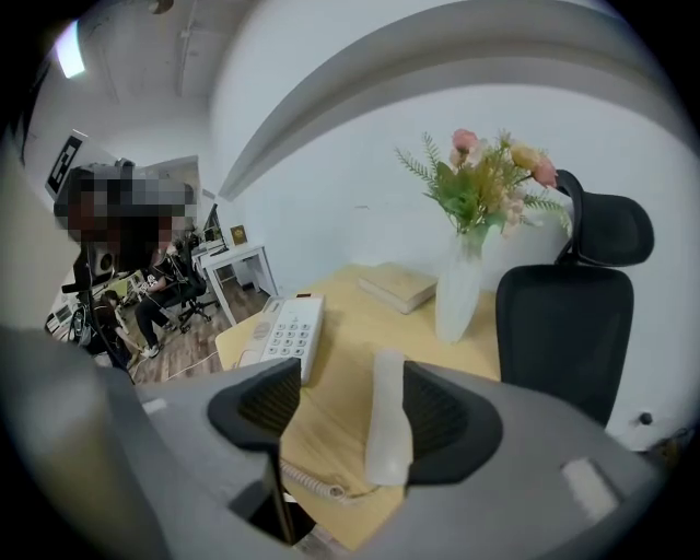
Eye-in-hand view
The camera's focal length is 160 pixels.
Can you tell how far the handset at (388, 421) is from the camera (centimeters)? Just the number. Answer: 18.4
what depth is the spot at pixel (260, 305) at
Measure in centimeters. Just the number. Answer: 199.2
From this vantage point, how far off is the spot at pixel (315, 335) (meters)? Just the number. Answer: 0.328
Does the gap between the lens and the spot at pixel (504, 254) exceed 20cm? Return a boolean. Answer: True
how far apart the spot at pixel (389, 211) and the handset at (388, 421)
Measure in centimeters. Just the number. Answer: 59.5
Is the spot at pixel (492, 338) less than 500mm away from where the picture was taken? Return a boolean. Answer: True
